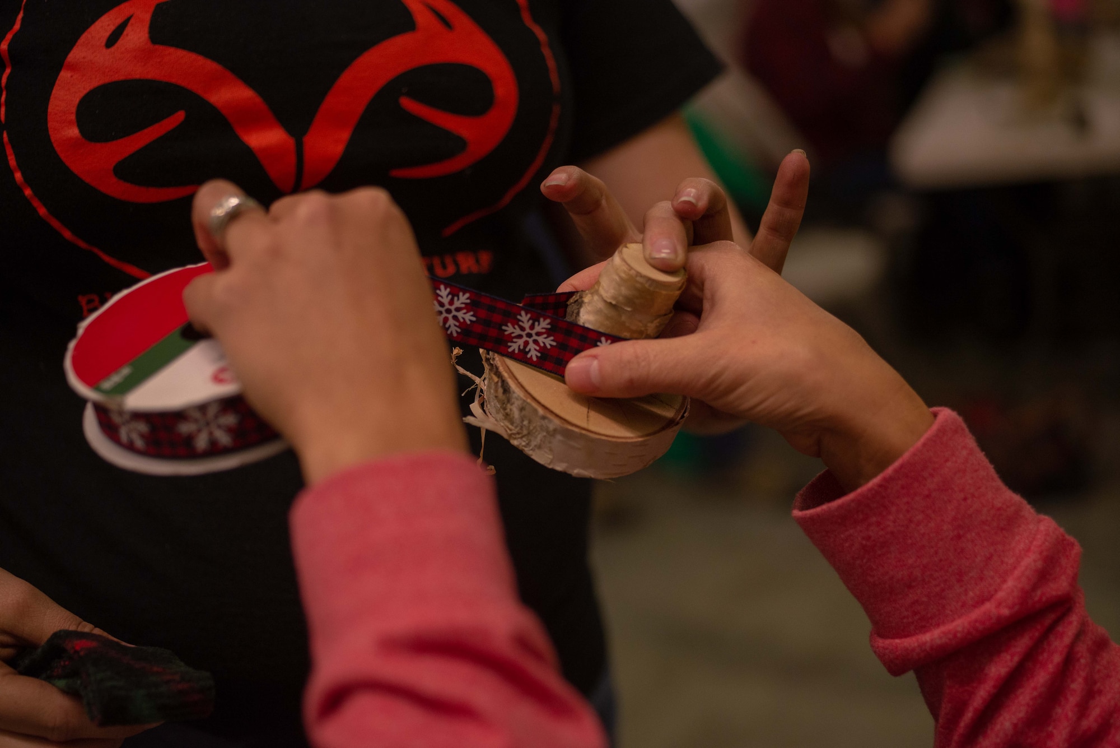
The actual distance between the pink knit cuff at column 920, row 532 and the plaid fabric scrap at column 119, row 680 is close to 32.4 cm.
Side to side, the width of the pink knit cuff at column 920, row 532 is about 8.4 cm.
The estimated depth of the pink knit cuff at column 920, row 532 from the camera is 45.6 cm.
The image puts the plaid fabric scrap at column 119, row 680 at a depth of 43.5 cm.
